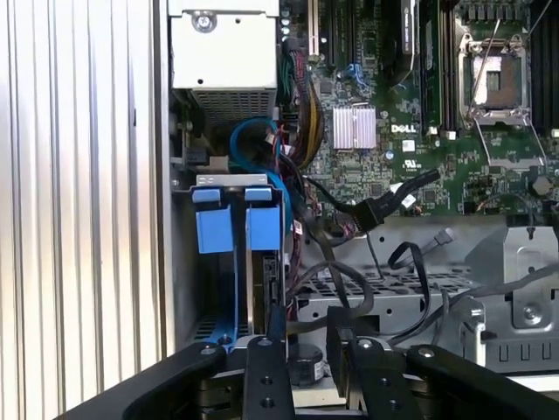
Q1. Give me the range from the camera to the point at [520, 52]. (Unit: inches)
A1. 14.2

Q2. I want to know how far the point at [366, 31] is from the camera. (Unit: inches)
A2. 13.9

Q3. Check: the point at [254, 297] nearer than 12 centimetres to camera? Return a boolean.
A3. false

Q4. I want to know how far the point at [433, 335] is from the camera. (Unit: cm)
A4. 27.9

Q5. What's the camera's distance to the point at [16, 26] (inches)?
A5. 13.9

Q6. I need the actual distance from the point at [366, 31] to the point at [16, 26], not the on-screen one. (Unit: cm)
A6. 36.1

